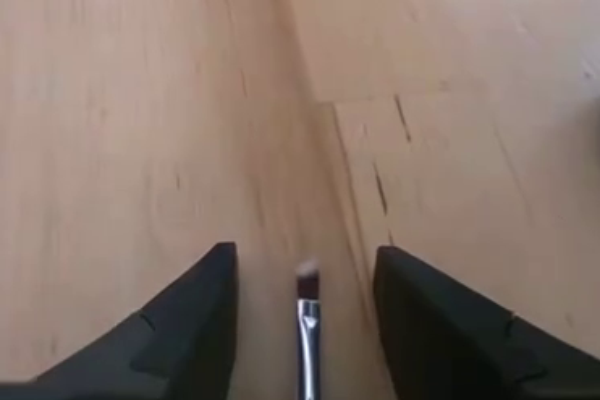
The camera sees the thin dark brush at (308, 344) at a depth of 10.0cm.
